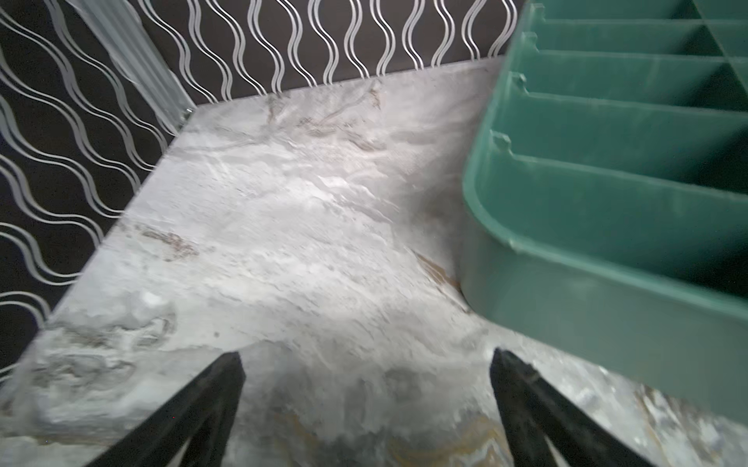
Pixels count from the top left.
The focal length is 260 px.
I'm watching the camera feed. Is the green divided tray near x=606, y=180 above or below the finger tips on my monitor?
above
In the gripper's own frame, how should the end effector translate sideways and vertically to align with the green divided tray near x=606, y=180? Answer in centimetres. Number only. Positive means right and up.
(10.7, 5.0)
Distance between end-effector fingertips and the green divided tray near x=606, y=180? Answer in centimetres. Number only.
12.8
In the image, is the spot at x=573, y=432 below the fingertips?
yes
